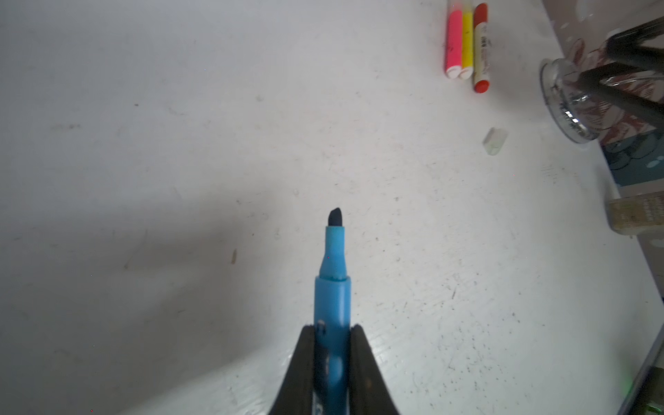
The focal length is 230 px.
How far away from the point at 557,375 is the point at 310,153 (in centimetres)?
33.8

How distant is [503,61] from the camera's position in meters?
0.353

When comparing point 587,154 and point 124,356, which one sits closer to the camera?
point 124,356

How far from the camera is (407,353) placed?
178 millimetres

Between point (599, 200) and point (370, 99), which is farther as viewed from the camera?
point (599, 200)

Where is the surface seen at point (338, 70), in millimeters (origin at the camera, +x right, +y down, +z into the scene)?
(7, -112, 210)

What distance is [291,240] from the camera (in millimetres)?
158

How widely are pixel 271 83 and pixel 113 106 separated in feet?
0.319

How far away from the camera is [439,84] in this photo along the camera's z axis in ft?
0.888

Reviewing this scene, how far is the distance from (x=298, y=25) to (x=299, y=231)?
0.548 ft

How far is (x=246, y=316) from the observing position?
0.137 metres

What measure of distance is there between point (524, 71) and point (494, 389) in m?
0.430

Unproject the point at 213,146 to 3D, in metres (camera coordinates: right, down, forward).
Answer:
(-0.075, -0.034, 0.150)

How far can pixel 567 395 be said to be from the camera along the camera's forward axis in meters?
0.247

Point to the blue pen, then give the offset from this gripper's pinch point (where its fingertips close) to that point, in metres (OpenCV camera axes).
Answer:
(332, 298), offset (0.001, -0.017, -0.009)

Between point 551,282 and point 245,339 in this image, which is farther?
point 551,282

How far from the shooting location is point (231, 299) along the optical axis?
0.446 feet

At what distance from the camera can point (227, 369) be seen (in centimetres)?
12.8
